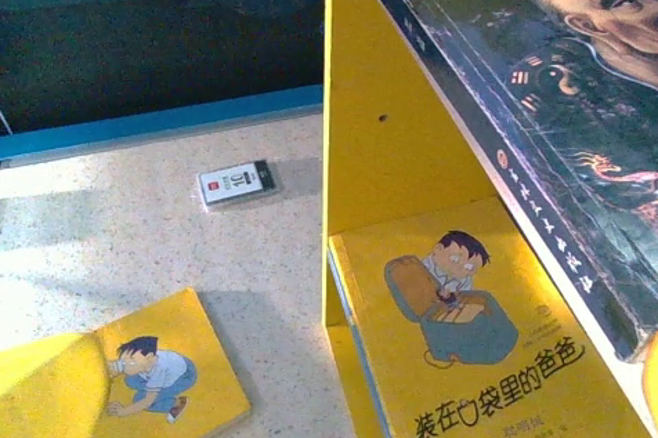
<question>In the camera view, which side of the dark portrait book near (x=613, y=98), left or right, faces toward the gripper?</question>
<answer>left</answer>
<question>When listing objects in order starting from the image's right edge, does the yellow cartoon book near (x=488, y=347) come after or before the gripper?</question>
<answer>before</answer>
